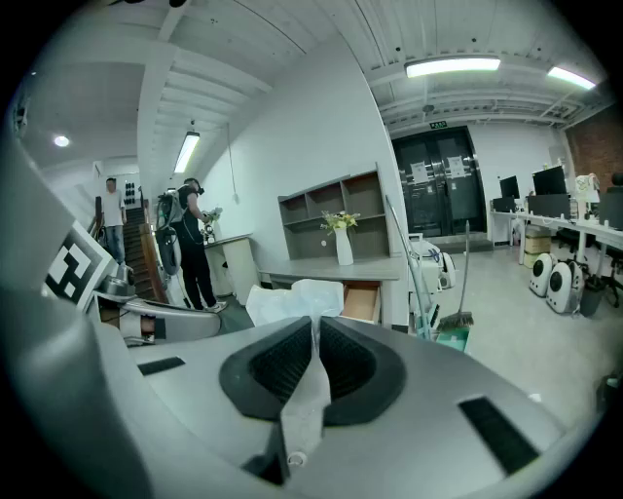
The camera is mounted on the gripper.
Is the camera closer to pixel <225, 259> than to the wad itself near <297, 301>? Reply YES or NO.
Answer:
NO
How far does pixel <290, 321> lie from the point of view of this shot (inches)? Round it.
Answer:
Looks like 4 inches.
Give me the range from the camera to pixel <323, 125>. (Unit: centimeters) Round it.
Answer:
The camera is 104 centimeters from pixel <323, 125>.
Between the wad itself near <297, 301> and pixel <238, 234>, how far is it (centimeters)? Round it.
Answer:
I'd say 228 centimeters.
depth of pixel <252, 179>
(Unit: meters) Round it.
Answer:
Looks like 1.68 meters.
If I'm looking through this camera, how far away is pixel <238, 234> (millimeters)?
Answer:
Depth: 2088 millimeters.
